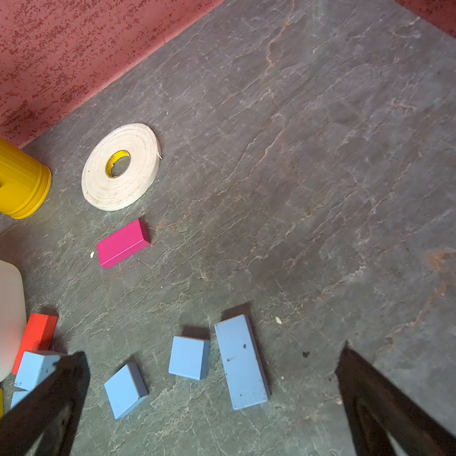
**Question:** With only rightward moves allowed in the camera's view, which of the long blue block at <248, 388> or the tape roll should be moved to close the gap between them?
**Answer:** the tape roll

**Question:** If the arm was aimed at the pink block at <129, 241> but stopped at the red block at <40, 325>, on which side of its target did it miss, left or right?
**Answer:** left

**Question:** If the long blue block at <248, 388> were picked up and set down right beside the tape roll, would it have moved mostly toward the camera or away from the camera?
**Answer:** away from the camera

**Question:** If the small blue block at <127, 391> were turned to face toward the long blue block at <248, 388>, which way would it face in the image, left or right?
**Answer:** right

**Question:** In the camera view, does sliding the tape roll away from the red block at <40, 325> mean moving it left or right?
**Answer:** right

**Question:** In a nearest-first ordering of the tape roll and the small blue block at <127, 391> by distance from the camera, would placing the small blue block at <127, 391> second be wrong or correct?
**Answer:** wrong

